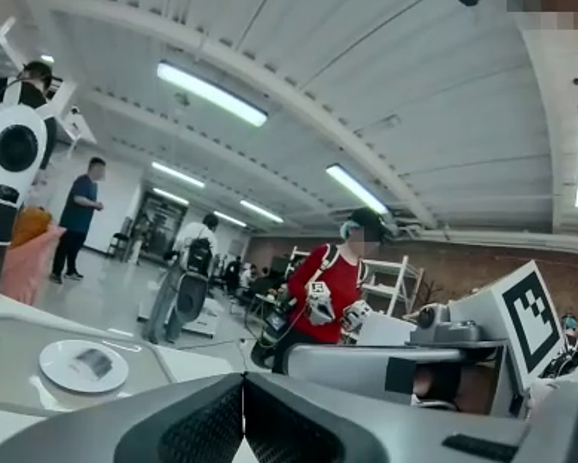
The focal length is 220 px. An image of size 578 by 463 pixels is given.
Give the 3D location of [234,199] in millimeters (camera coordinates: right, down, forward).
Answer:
(-1243, -753, 5074)

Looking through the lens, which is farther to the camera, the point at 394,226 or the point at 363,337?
the point at 394,226

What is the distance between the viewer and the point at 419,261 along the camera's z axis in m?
3.70

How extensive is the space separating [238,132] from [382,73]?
7.185 feet

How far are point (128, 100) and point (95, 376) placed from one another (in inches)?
164.37

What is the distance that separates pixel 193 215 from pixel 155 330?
3487mm

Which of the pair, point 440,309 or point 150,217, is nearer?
point 440,309

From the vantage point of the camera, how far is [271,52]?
72.51 inches

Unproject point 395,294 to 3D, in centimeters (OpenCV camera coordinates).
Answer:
(160.4, 89.1, 319.4)

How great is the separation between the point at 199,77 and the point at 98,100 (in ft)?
7.78

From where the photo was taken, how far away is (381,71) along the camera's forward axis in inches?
69.46

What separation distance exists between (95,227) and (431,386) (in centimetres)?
591.9

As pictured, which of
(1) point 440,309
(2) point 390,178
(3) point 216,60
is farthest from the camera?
(2) point 390,178

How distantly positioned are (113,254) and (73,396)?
17.873ft

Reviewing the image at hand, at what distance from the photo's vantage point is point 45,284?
1.65m

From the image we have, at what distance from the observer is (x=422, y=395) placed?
4.29 inches

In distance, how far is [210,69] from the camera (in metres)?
2.15

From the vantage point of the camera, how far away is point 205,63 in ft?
6.77

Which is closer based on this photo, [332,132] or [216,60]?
[216,60]

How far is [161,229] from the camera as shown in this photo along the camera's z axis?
453.4 centimetres

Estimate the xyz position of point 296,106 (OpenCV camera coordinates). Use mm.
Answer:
(108, -1276, 2205)

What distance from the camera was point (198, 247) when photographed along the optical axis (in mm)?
1934

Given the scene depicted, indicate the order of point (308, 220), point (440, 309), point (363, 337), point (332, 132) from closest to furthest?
point (440, 309) < point (363, 337) < point (332, 132) < point (308, 220)
